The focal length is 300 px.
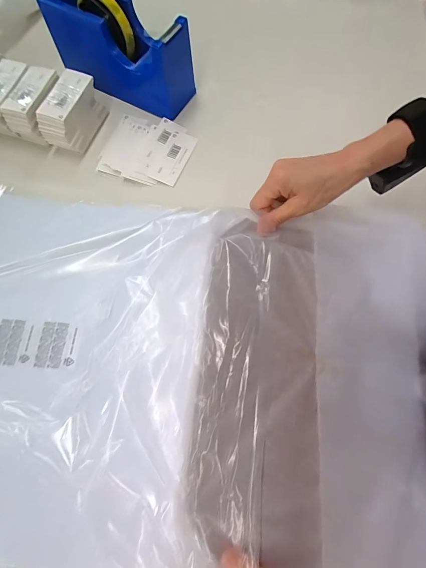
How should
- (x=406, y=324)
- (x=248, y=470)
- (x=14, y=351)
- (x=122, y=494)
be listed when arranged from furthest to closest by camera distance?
(x=14, y=351) > (x=406, y=324) > (x=122, y=494) > (x=248, y=470)

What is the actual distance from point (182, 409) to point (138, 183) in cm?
30.9

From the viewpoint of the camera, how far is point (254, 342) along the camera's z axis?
0.270 metres

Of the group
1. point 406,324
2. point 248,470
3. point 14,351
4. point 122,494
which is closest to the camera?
point 248,470

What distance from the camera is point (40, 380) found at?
12.74 inches

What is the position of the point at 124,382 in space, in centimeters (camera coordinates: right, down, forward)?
(-9.1, 10.1, 31.1)

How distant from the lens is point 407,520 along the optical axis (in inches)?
10.10

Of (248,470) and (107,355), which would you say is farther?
(107,355)

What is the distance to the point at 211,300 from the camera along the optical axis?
27.8cm

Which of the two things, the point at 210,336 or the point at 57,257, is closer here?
the point at 210,336

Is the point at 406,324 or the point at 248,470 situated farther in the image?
the point at 406,324

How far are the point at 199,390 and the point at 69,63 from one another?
53.3cm

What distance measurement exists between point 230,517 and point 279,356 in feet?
0.422

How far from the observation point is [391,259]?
335 millimetres

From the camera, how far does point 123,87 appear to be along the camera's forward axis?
0.481m

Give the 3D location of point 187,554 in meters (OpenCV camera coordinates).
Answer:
(-0.019, 0.203, 0.226)

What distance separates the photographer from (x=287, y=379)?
271mm

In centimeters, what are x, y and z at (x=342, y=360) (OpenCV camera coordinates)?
(12.1, 7.2, 28.1)

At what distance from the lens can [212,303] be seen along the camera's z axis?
27.6cm

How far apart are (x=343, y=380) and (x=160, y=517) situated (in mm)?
192

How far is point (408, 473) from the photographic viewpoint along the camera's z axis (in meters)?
0.268

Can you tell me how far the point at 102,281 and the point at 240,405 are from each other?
0.214m

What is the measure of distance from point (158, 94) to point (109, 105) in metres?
0.081
